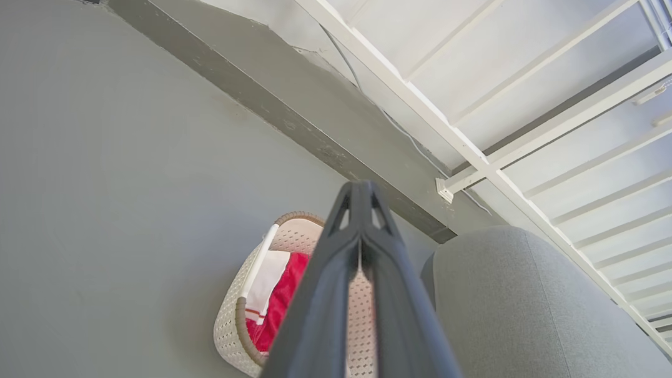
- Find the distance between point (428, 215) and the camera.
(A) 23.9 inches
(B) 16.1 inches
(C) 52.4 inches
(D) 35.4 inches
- (D) 35.4 inches
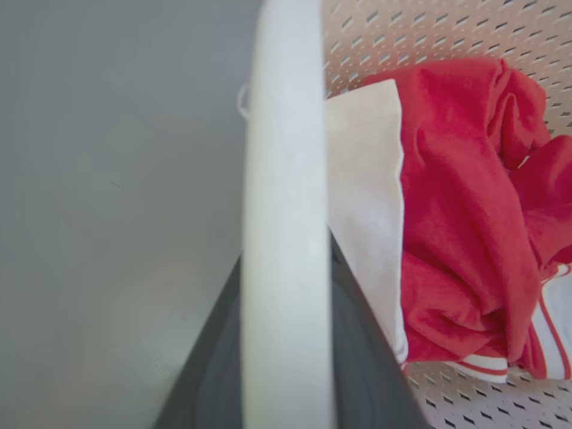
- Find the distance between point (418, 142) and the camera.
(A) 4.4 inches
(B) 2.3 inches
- (A) 4.4 inches
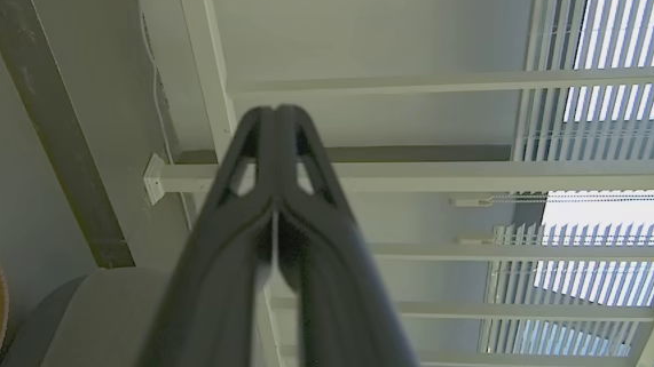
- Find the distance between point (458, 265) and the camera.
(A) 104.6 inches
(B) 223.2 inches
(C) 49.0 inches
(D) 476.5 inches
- (C) 49.0 inches
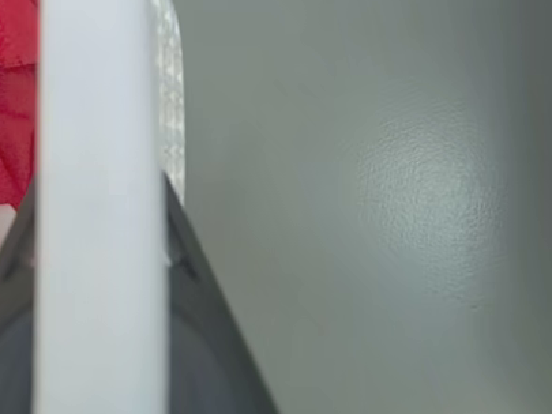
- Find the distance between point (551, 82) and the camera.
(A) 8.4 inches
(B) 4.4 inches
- (A) 8.4 inches
